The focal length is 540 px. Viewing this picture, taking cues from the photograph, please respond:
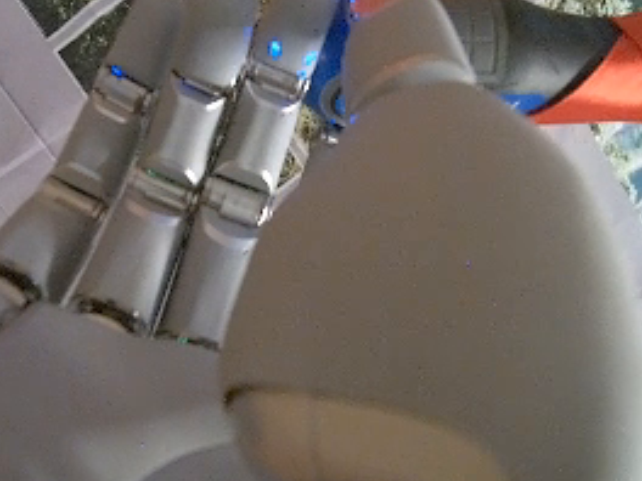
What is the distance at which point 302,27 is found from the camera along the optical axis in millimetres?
115

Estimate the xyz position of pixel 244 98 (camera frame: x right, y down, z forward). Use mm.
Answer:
(-17, -29, 116)

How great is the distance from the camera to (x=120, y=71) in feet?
0.368

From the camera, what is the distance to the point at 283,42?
11.6 centimetres

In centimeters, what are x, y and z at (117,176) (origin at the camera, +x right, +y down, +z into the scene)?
(-4.2, -1.2, 10.8)

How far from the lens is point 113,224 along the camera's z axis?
0.104m

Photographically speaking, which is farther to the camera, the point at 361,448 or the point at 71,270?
the point at 71,270

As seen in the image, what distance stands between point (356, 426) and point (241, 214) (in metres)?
0.071

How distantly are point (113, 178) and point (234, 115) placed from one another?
29mm

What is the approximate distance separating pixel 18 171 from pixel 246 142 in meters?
0.379

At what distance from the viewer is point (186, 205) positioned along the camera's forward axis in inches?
4.38

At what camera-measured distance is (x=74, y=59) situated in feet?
1.345

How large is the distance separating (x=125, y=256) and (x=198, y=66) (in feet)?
0.132

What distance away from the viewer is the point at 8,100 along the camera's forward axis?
0.405 metres

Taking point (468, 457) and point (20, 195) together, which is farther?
point (20, 195)

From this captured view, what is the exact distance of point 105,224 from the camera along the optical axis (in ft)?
0.341

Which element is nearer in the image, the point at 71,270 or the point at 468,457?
the point at 468,457

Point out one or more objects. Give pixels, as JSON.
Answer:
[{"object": "screwdriver", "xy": [553, 61]}]
